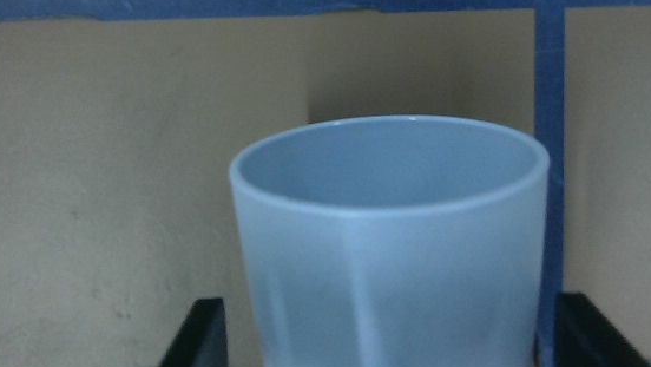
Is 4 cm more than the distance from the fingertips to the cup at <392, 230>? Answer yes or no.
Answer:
No
